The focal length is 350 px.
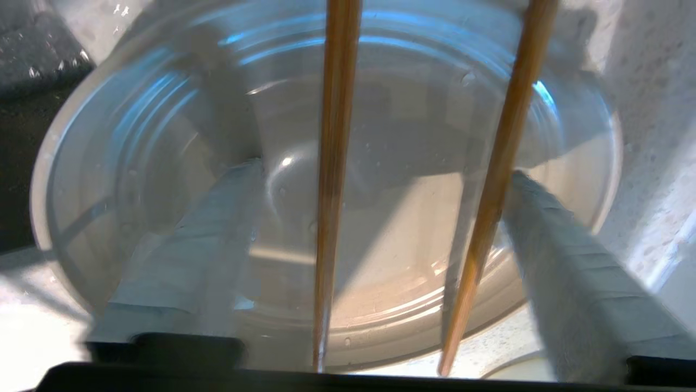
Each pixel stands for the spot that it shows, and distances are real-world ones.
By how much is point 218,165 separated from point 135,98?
3.7 centimetres

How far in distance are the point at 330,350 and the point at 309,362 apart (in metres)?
0.014

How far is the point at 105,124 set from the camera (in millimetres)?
97

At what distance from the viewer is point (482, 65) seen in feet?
0.375

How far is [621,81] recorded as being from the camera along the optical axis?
0.117 metres

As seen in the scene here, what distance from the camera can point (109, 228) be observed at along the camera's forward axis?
0.408ft

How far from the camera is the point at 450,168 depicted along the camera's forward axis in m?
0.141

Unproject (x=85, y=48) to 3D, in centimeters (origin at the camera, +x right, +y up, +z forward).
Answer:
(-7.7, 4.3, 9.9)

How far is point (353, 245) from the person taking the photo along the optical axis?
167 millimetres

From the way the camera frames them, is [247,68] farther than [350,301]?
No

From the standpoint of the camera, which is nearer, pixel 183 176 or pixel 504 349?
pixel 183 176

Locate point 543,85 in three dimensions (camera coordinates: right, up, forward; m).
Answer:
(0.064, 0.038, 0.117)

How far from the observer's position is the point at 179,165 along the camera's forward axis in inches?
4.88

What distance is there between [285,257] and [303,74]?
89mm

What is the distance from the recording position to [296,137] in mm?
127

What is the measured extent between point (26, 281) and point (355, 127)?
0.174 meters

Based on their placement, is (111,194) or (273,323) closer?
(111,194)
